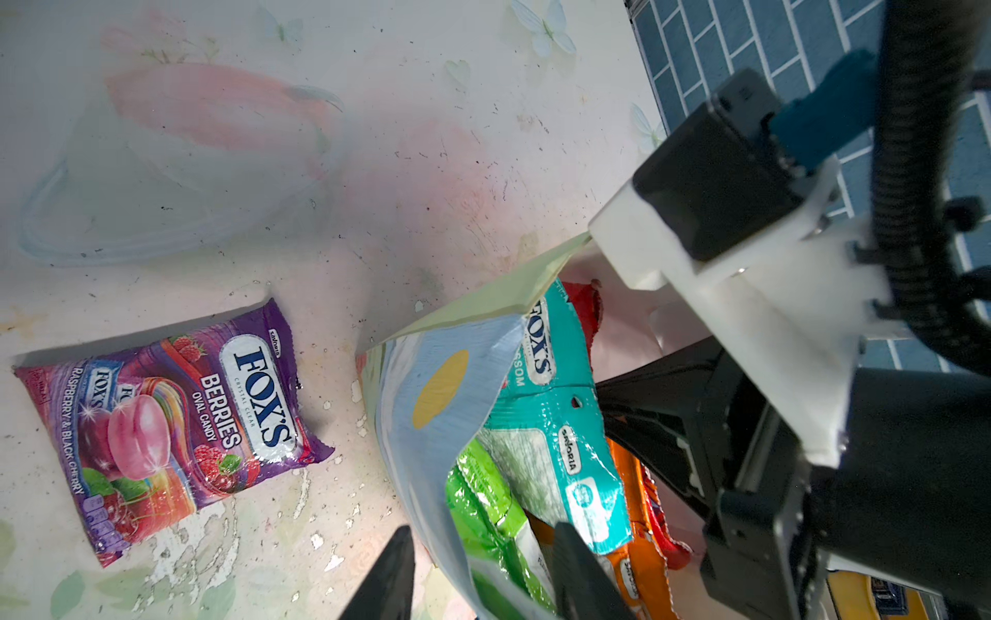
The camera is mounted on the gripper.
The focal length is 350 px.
Does the teal packet at (542,435) appear on the left or right relative to the tool tip? Tell me briefly.

With the gripper as reference, the teal packet at (542,435) sits to the right.

How far back from the lens is the teal packet at (542,435) (millimetres)? Tell me briefly.

From the viewpoint of this photo, the teal packet at (542,435) is 154 millimeters away.

